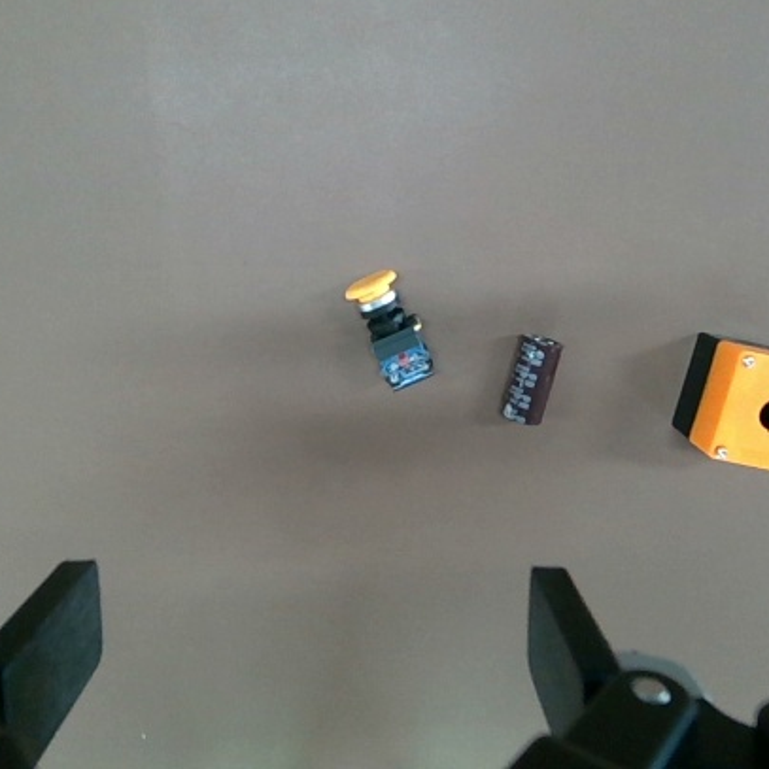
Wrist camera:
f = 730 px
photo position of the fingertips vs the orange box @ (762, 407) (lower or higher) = lower
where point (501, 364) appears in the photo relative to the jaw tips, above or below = above
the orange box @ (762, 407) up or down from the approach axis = down
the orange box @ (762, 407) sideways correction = right 28.6 cm
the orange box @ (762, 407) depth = 50.2 cm
